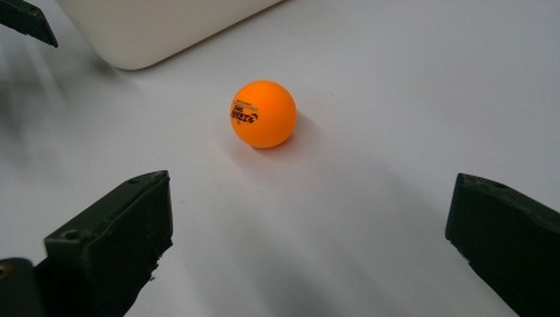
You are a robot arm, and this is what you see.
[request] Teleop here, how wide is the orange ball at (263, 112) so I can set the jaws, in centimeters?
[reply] roughly 3.8 centimeters
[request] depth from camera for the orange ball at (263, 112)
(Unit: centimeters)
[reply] roughly 15.7 centimeters
